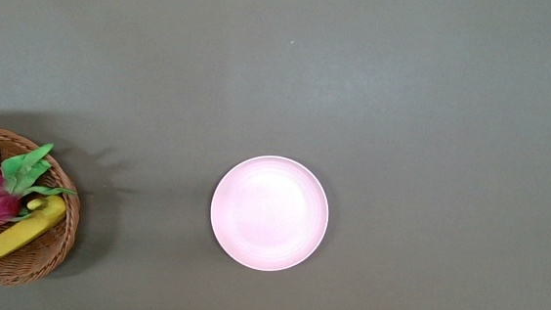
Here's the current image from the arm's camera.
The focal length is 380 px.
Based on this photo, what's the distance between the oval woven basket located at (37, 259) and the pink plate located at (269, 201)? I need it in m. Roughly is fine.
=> About 0.40 m
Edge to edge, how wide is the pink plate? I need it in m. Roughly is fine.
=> About 0.20 m
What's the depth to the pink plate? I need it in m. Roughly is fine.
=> About 0.65 m
